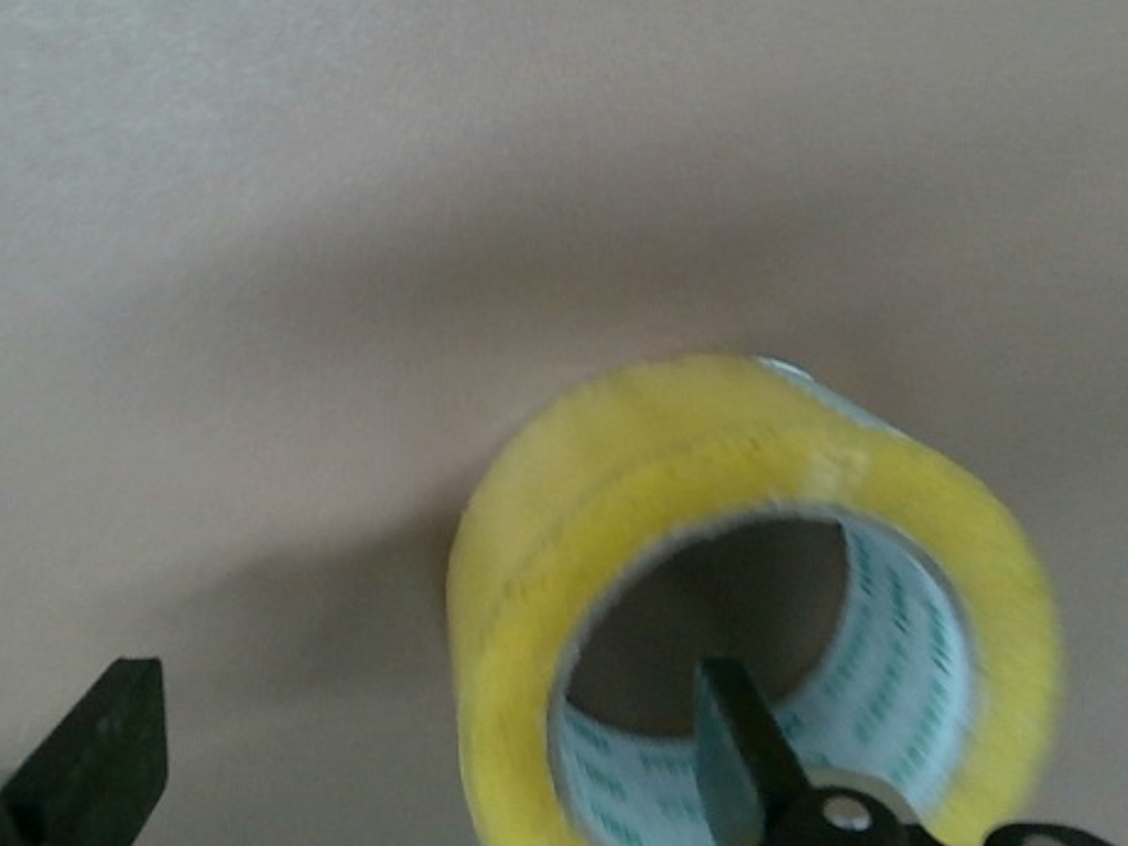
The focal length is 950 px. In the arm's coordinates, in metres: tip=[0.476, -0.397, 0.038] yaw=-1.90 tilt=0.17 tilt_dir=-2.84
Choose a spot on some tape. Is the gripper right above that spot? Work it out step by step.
Tape: at (928, 695)
Where the gripper would land: (423, 573)
Gap right in the image ≈ 0.096 m
Gap up in the image ≈ -0.016 m
Image right, in the arm's axes = (cos(yaw), sin(yaw)) = (cos(-1.90), sin(-1.90)) = (-0.323, -0.946)
Image up, in the arm's axes = (-sin(yaw), cos(yaw)) = (0.946, -0.323)
Move = gap right × image right + gap up × image up = 0.096 × (-0.323, -0.946) + (-0.016) × (0.946, -0.323) = (-0.046, -0.086) m
New position = tip + move = (0.476, -0.397) + (-0.046, -0.086) = (0.430, -0.483) m
Length of the move = √((-0.046)² + (-0.086)²) = 0.098 m
Lined up (within 0.02 m)? 0.098 ≥ 0.02, so no
